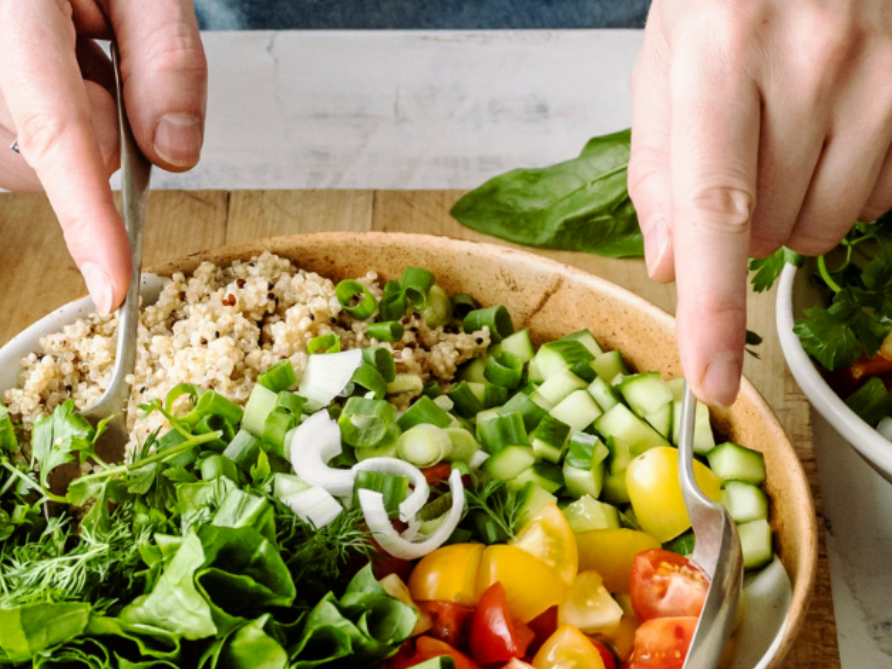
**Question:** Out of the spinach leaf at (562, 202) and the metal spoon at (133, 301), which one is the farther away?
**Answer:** The spinach leaf

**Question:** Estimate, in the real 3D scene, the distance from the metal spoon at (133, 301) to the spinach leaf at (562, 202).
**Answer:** 0.19 m

